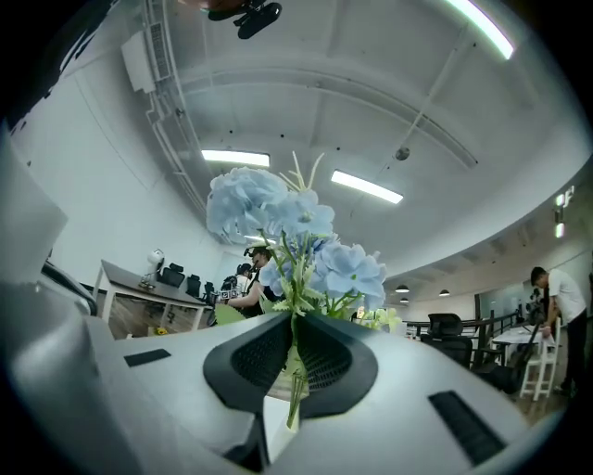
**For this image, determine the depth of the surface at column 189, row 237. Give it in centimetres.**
356.0 centimetres

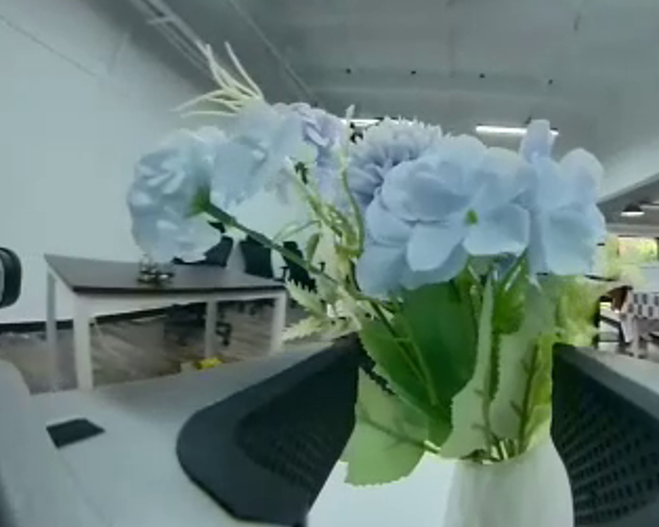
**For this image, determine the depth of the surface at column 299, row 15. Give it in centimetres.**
325.8 centimetres

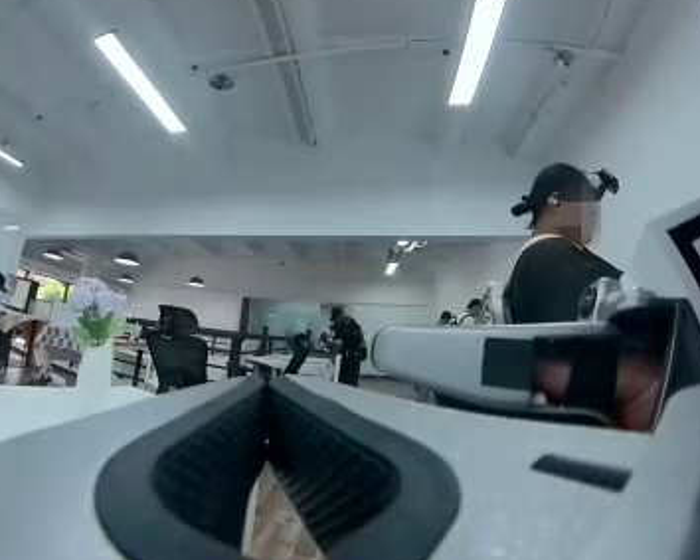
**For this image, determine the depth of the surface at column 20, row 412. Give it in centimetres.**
41.8 centimetres

